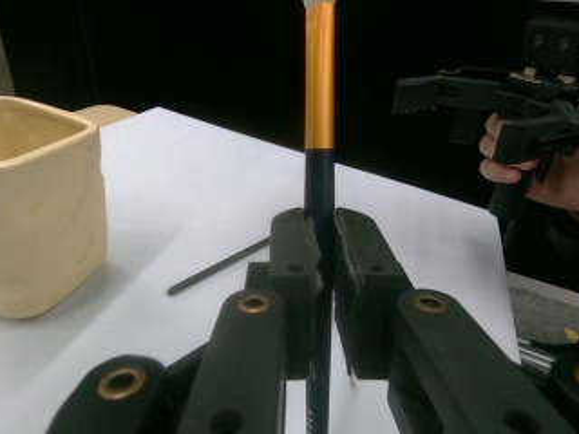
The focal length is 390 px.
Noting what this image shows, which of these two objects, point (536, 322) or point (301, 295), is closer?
point (301, 295)

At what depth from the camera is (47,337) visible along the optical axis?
23.1cm

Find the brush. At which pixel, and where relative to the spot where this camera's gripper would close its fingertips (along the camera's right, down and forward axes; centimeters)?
[319, 91], offset (-0.2, -3.5, -2.5)

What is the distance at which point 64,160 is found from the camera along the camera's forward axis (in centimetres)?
20.9

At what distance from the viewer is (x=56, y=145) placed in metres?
0.204

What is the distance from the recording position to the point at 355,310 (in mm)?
67

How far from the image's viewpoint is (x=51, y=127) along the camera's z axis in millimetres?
246

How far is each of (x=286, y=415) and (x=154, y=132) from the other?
401 mm

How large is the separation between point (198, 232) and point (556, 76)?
0.963 feet

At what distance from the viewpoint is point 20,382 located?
20.5cm

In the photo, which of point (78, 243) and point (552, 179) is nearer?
point (78, 243)

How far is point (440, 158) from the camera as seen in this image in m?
0.873

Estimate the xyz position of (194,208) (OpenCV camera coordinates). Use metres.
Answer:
(-0.092, -0.008, 0.377)

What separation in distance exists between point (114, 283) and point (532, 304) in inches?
60.08

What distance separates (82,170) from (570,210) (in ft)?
1.240

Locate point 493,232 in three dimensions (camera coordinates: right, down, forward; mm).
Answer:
(235, 18, 457)

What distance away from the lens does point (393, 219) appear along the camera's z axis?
43.4 centimetres
